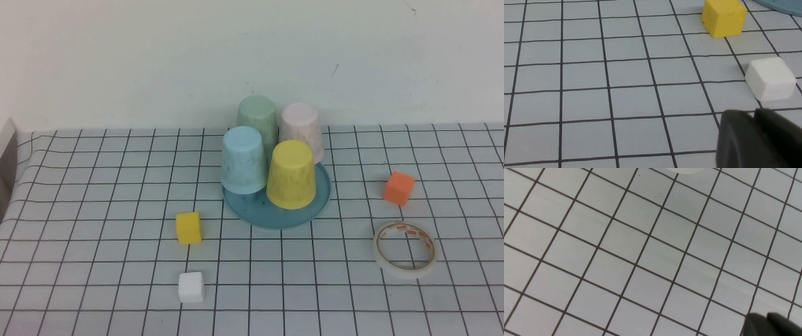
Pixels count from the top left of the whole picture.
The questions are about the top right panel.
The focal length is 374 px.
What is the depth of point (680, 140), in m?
0.360
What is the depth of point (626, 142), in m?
0.358
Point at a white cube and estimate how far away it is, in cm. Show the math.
Pixel: (771, 79)
Edge pixels: (768, 57), (773, 100)
Size in the image = √((773 - 768)² + (100 - 57)²) = 43 px
Physical size ≈ 4.6 cm
Distance = focal length · physical size / size in the image = 374 · 4.6 / 43 = 40.0 cm
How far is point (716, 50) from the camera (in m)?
0.462
